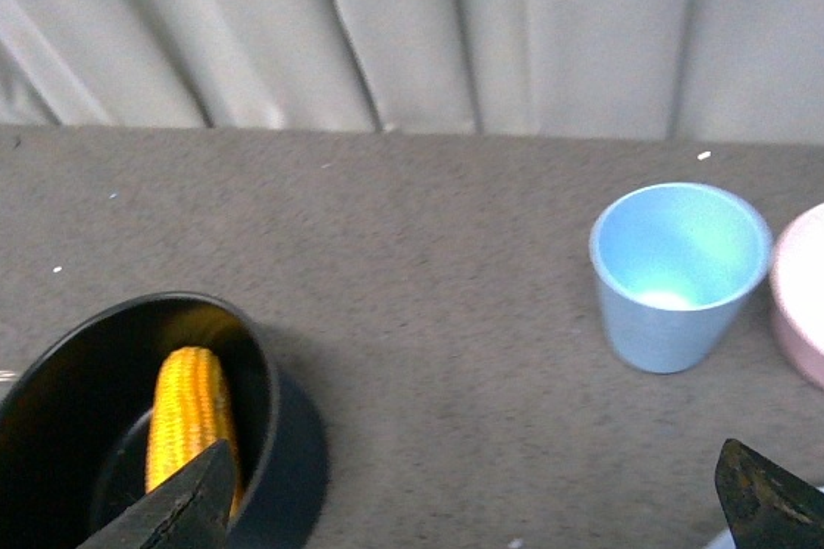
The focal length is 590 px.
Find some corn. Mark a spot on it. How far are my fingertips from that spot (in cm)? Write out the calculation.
Where the fingertips would meet: at (460, 455), depth ≈ 10.0 cm
Corn: at (193, 396), depth ≈ 33.7 cm
Ahead = object depth − fingertip depth = 33.7 − 10.0 = 23.7 cm
Right of the fingertips ≈ -13.5 cm
Down from the fingertips ≈ 2.0 cm
Distance = √(ahead² + right² + down²) = √(23.7² + (-13.5)² + 2.0²) = 27.3 cm
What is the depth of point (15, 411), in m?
0.320
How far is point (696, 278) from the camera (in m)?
0.317
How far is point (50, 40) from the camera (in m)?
0.517
